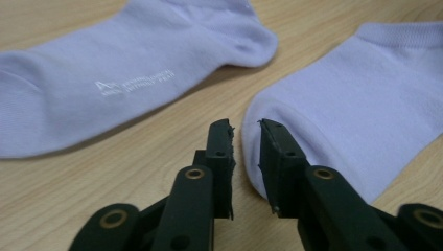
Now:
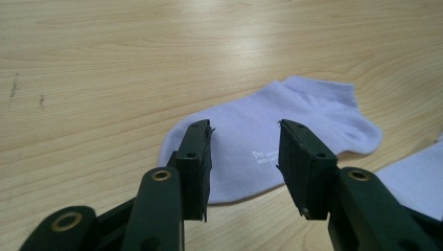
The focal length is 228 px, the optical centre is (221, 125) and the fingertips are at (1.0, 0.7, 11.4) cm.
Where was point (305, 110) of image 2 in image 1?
[182, 24]
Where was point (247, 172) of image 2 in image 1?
[85, 108]
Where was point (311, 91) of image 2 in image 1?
[194, 1]
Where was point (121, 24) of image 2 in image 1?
out of view
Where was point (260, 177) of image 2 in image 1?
[106, 112]
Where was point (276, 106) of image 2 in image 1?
[145, 25]
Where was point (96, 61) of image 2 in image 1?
out of view
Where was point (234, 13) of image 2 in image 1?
out of view
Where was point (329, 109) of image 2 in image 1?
[216, 20]
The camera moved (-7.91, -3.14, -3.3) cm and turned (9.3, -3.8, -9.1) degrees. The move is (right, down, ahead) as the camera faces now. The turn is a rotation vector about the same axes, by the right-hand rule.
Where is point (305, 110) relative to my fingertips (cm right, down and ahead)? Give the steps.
In image 1: (182, 24)
Lens distortion: small
Corrected for the turn = (182, 24) rotated by (-9.3, 3.8, 9.1) degrees = (212, 63)
Disparity in x = 212 - 305 = -93 px
Pixels from centre = 212 - 221 = -9 px
Depth = (focal length × move right - pixels from centre × move ahead) / disparity = (228 × (-7.91) - (-9) × (-3.3)) / (-93) = (-1803.48 - 29.7) / (-93) = -1833.18 / (-93) = 19.7 cm
Right of the camera = (x - centre x) × depth / focal length = (305 - 221) × 19.7 / 228 = 7.3 cm
Down from the camera = (y - centre y) × depth / focal length = (110 - 125) × 19.7 / 228 = -1.3 cm
Offset = (right, down, depth) - fingertips = (7.3, -1.3, 19.7) - (1.0, 0.7, 11.4) = (6.3, -2.0, 8.3) cm
Is that point where the fingertips would close? no
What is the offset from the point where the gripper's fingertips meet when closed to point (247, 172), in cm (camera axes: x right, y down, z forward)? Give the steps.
In image 1: (85, 108)
Lens distortion: small
Corrected for the turn = (85, 108) rotated by (-9.3, 3.8, 9.1) degrees = (107, 126)
Disparity in x = 107 - 247 = -140 px
Pixels from centre = 107 - 221 = -114 px
Depth = (focal length × move right - pixels from centre × move ahead) / disparity = (228 × (-7.91) - (-114) × (-3.3)) / (-140) = (-1803.48 - 376.2) / (-140) = -2179.68 / (-140) = 15.6 cm
Right of the camera = (x - centre x) × depth / focal length = (247 - 221) × 15.6 / 228 = 1.8 cm
Down from the camera = (y - centre y) × depth / focal length = (172 - 125) × 15.6 / 228 = 3.2 cm
Offset = (right, down, depth) - fingertips = (1.8, 3.2, 15.6) - (1.0, 0.7, 11.4) = (0.8, 2.5, 4.2) cm
Is that point where the fingertips would close? no
